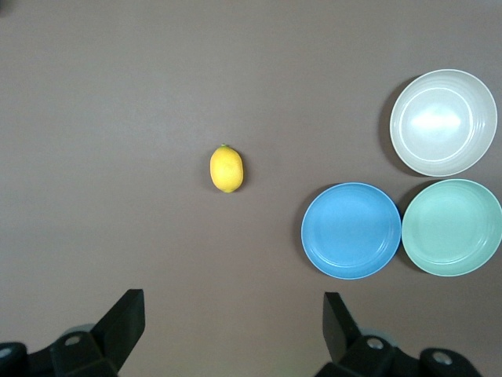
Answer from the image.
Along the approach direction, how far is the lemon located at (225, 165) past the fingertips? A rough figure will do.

16in

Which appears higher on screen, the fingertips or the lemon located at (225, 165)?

the lemon located at (225, 165)

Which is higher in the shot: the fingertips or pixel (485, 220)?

pixel (485, 220)

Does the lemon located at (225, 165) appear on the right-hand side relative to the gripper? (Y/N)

N

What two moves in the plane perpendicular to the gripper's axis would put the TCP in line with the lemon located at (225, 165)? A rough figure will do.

left 2in / up 3in

